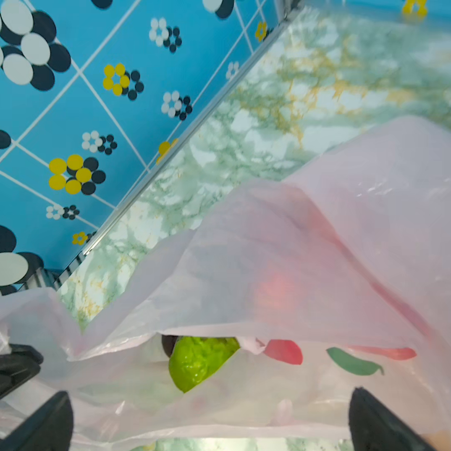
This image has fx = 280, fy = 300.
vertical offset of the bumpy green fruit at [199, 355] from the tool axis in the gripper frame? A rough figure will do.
4 inches down
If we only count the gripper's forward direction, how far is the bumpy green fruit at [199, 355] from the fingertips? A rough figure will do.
4 inches
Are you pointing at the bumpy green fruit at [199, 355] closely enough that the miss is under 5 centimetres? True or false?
False
